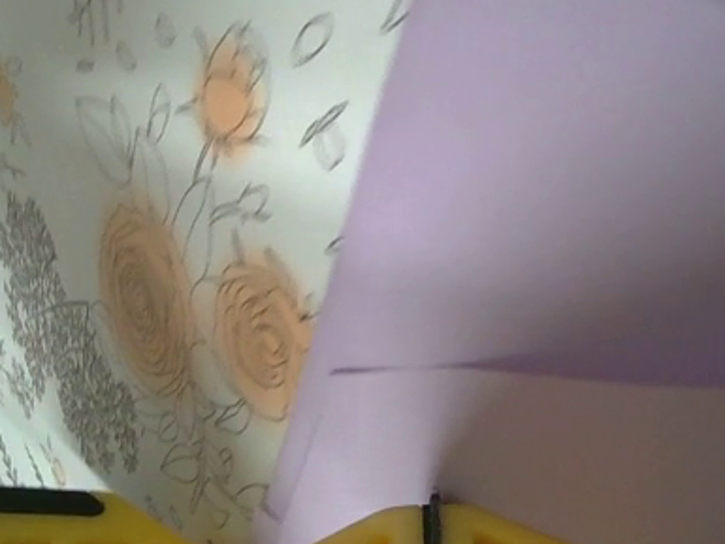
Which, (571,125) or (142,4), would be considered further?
(142,4)

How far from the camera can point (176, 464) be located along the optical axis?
0.15 meters

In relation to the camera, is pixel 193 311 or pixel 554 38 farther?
pixel 193 311

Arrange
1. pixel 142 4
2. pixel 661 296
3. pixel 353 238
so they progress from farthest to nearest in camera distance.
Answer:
pixel 142 4 > pixel 353 238 > pixel 661 296

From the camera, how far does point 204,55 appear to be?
11.8cm

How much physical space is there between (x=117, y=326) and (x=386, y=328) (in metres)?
0.09

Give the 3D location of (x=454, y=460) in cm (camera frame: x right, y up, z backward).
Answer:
(1.1, -2.3, -9.0)

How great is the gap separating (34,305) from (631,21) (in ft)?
0.60

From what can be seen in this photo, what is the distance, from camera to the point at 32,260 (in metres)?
0.20

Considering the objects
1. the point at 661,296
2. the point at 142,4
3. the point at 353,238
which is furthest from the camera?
the point at 142,4

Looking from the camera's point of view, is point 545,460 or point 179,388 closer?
point 545,460

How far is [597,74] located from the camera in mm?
67

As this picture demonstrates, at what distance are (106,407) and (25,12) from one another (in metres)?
0.09

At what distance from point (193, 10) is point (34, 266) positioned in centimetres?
10.7

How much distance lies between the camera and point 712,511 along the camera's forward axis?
0.07 m

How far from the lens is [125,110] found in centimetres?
14.2

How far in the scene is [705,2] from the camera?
0.191ft

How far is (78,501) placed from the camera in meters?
0.14

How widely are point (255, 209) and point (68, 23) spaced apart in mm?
71

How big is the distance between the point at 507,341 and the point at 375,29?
40 mm

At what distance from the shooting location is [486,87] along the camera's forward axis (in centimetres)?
7.7

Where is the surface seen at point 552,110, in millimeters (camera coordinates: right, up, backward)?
(19, 16, -71)

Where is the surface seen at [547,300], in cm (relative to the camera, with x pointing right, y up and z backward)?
(1.9, -0.3, -7.5)
